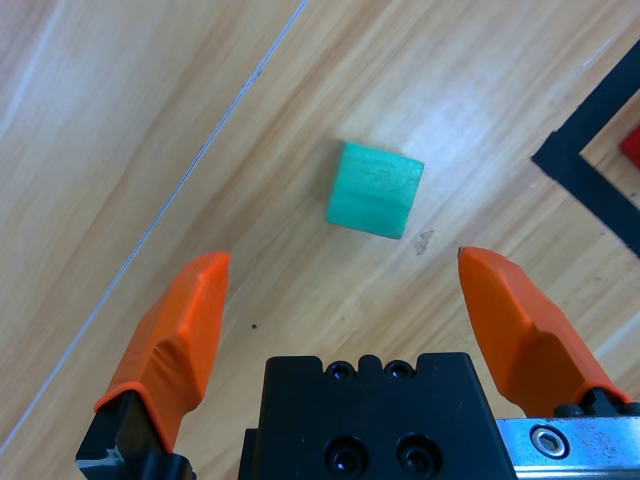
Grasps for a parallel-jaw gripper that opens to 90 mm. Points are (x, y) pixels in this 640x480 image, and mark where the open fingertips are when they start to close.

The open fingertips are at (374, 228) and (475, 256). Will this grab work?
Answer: No

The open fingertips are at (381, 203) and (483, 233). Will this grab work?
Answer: No

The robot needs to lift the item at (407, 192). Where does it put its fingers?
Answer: [[312, 170], [420, 198]]

